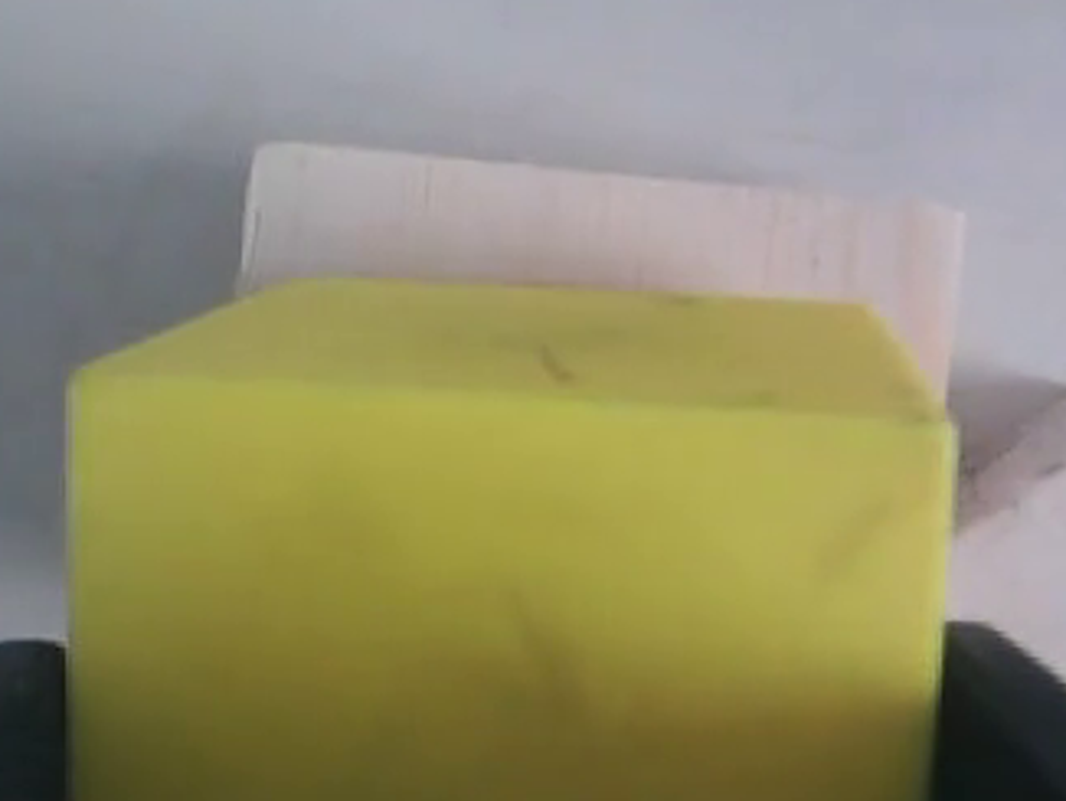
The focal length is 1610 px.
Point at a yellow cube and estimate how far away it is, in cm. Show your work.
Pixel: (508, 645)
Opposite edges: (73, 717), (930, 717)
Size in the image = 930 - 73 = 857 px
Actual size: about 5.3 cm
Distance from the camera = focal length * actual size / size in the image = 1610 * 5.3 / 857 = 10.0 cm
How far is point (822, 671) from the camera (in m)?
0.10
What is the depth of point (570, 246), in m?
0.18
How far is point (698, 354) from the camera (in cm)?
12.3
